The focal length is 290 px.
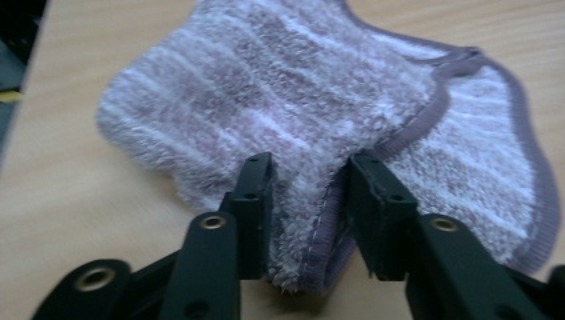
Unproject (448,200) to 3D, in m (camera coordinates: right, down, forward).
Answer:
(0.058, 0.014, 0.100)

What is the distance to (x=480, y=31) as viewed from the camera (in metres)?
0.173

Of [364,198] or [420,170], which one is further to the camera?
[420,170]

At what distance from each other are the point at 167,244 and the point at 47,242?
50 millimetres

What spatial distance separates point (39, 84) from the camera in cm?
16.4

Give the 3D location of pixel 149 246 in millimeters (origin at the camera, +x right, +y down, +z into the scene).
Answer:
(-53, 34, 114)

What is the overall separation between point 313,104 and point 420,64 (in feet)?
0.255

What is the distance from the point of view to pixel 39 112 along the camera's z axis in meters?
0.153

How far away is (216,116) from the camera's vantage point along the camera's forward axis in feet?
0.410

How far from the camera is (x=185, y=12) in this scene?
193 millimetres

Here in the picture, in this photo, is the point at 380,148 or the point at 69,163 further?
the point at 69,163

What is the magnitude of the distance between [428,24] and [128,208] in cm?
19.6

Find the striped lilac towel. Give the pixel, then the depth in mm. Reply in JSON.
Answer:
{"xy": [313, 126], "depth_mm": 116}

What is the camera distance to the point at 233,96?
0.426ft

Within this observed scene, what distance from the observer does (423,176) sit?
0.106 meters

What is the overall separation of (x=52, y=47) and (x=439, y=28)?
24.1cm

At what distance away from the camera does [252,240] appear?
7.5cm

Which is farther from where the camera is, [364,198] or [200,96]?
[200,96]
